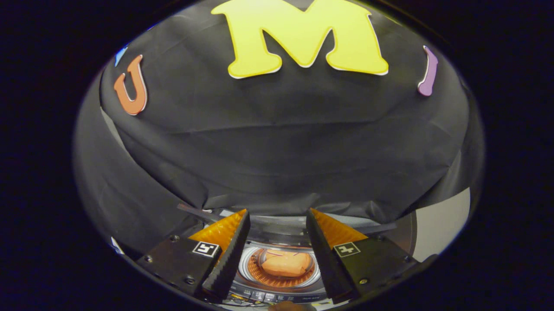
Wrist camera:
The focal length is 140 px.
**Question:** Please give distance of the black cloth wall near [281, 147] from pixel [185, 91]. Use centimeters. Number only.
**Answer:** 36.5

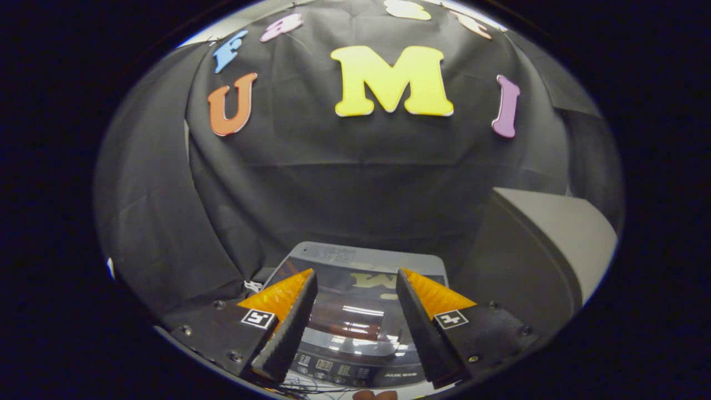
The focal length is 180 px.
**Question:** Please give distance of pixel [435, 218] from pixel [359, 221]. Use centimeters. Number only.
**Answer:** 24.4

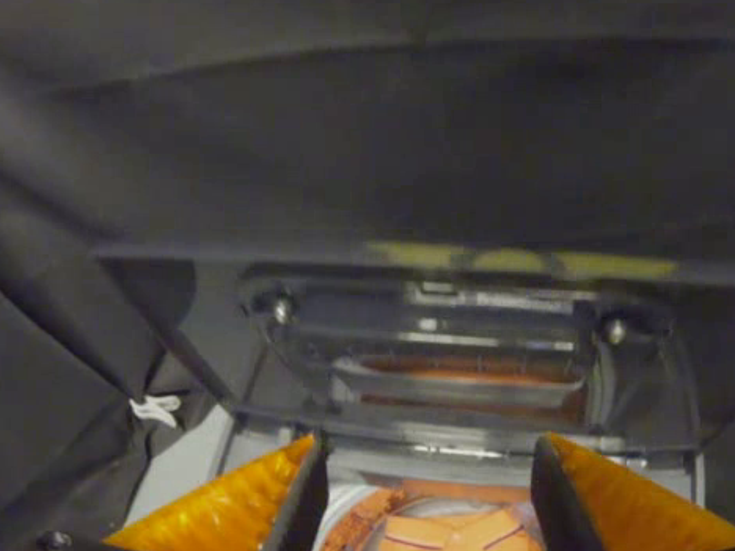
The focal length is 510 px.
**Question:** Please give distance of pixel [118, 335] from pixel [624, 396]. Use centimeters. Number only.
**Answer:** 104.4

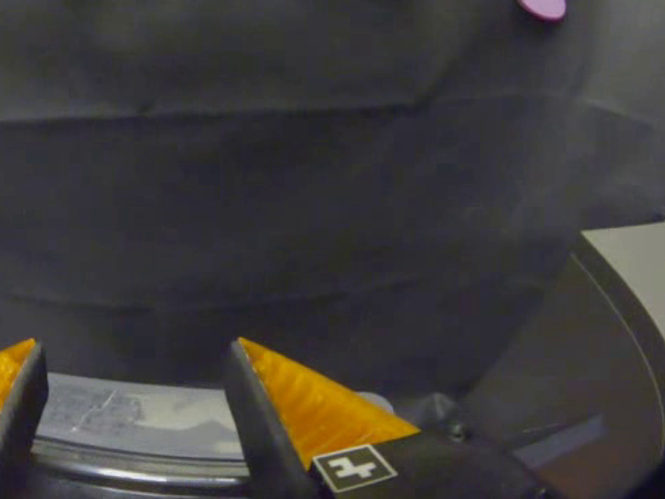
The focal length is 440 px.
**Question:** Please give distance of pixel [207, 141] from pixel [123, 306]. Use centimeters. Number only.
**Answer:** 26.7

